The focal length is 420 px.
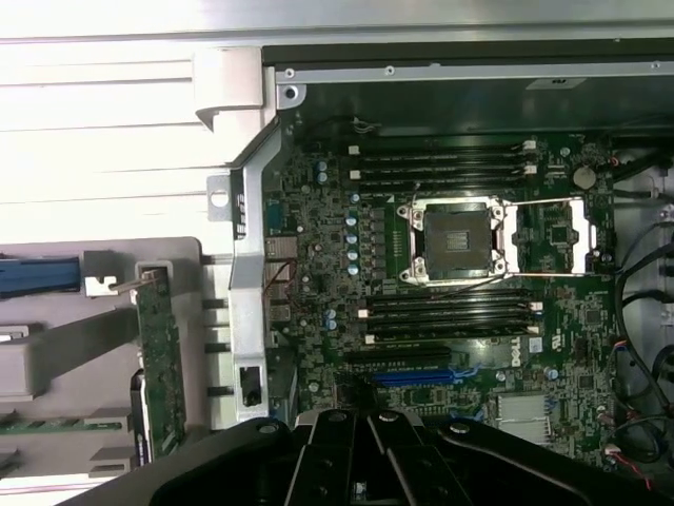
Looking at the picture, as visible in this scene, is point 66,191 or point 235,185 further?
point 66,191

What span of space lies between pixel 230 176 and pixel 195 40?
0.719 feet

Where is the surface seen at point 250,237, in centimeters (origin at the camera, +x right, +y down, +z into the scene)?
(-4.5, -1.1, 21.9)

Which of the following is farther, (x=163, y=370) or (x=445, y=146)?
(x=445, y=146)

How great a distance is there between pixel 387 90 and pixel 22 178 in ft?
1.113

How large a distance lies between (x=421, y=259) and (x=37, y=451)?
379 mm

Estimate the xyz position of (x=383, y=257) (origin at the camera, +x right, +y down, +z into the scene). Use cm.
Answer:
(4.1, 0.0, 35.4)

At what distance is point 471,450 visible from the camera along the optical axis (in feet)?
0.305

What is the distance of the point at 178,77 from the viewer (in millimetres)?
365

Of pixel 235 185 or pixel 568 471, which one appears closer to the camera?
pixel 568 471

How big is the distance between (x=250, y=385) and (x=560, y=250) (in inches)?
11.60

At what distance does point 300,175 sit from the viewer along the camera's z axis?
1.154 feet

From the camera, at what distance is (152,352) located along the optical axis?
29.8cm

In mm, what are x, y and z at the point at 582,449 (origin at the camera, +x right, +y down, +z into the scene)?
(222, 173, 369)

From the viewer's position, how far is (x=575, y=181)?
1.164 feet

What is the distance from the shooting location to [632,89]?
0.242 metres

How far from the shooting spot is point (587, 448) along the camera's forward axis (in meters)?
0.369

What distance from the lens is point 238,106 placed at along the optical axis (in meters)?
0.202

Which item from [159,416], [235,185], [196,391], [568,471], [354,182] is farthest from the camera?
[196,391]

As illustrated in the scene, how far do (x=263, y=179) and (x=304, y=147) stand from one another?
13.7 centimetres

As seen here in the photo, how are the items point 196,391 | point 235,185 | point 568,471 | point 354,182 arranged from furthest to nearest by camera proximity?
1. point 196,391
2. point 354,182
3. point 235,185
4. point 568,471

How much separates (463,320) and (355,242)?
0.380 ft

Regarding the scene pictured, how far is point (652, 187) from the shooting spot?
1.251ft
